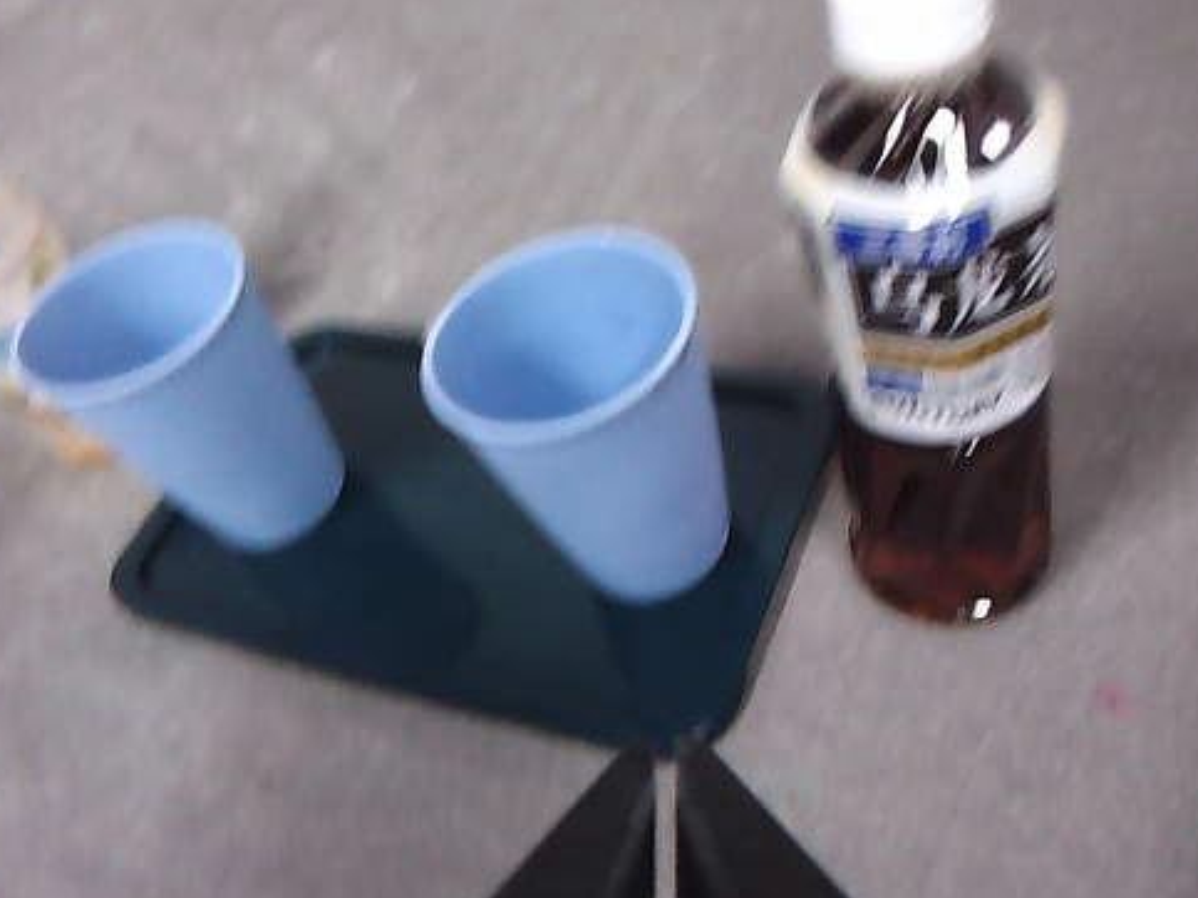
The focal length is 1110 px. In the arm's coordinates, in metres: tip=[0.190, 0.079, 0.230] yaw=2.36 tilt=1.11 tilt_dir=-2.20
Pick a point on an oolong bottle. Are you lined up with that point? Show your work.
Oolong bottle: pixel (936, 288)
Where the gripper would land if it went straight down: below the picture
Gap right in the picture ≈ 0.046 m
Gap up in the picture ≈ 0.141 m
Picture right, in the arm's axes = (cos(yaw), sin(yaw)) = (cos(2.36), sin(2.36)) = (-0.710, 0.704)
Picture up, in the arm's axes = (-sin(yaw), cos(yaw)) = (-0.704, -0.710)
Move = gap right × picture right + gap up × picture up = 0.046 × (-0.710, 0.704) + 0.141 × (-0.704, -0.710) = (-0.132, -0.068) m
New position = tip + move = (0.190, 0.079) + (-0.132, -0.068) = (0.058, 0.011) m
Length of the move = √((-0.132)² + (-0.068)²) = 0.148 m
Lined up (within 0.02 m)? 0.148 ≥ 0.02, so no
